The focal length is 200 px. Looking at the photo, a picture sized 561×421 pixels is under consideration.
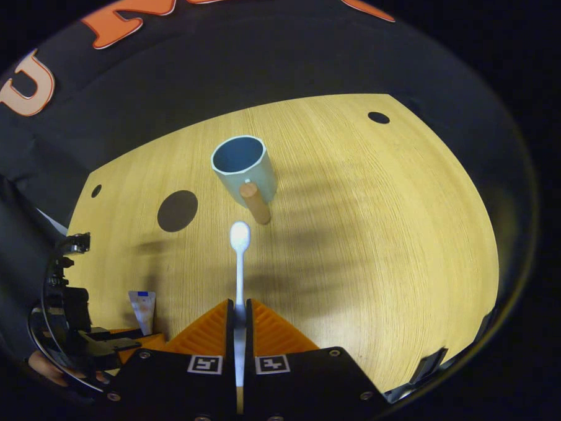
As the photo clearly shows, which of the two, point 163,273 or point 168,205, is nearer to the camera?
point 163,273

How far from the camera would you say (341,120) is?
425mm

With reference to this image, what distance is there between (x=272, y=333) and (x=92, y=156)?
2.805 ft

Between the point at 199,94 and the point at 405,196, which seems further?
the point at 199,94

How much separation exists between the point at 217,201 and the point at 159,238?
15.5cm

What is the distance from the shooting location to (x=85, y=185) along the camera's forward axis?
519 millimetres

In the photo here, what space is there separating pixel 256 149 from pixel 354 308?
31.4cm

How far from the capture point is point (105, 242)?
0.369 metres

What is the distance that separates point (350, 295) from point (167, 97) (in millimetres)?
625

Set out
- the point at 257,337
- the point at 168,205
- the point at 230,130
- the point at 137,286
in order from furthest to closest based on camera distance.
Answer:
the point at 230,130, the point at 168,205, the point at 137,286, the point at 257,337

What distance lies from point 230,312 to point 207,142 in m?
0.470

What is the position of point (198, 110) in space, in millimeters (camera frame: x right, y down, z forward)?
(-212, -326, 459)

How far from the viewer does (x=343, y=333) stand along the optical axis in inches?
9.08

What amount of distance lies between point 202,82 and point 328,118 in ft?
1.055

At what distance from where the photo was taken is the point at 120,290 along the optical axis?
0.984ft

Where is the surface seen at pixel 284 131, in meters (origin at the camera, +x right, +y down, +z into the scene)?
(0.018, -0.209, 0.433)

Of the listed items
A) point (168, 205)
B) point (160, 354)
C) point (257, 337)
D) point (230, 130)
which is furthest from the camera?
point (230, 130)

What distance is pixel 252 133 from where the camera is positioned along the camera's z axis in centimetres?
44.7

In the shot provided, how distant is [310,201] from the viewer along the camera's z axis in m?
0.344

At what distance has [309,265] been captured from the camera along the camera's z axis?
0.293 m

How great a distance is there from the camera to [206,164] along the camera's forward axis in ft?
1.407

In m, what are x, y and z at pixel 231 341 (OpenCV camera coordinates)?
(-0.021, 0.076, 0.080)

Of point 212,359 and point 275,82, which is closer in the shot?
point 212,359
